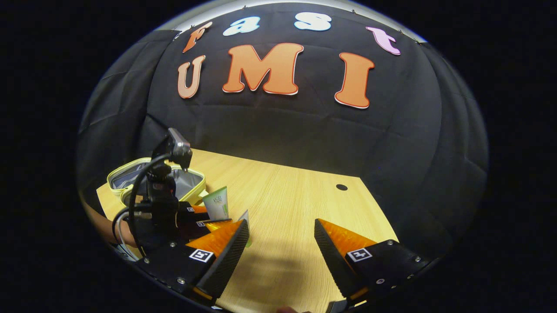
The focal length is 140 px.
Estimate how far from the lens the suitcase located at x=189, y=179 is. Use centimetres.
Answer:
Approximately 43.0 cm.
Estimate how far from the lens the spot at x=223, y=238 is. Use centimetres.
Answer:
Approximately 9.8 cm.
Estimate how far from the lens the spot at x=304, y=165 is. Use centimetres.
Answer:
Approximately 67.0 cm.
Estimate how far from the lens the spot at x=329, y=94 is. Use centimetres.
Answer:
Approximately 47.8 cm.
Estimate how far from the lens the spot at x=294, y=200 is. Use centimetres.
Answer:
Approximately 45.0 cm.
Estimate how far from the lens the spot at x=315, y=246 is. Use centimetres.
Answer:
Approximately 27.0 cm.
